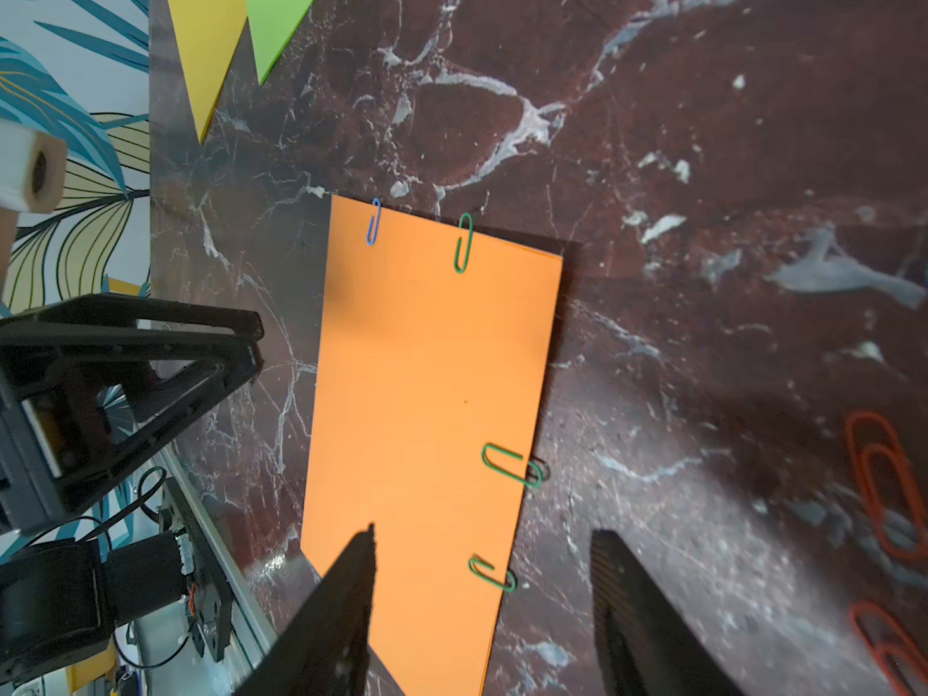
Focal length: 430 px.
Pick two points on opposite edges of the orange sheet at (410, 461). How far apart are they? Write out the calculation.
Actual span ≈ 20.9 cm
Edges: (381, 658), (447, 225)
Span in the image = √((447 − 381)² + (658 − 225)²) = 438 px
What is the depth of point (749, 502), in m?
0.107
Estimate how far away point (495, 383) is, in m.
0.161
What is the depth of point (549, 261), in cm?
14.2
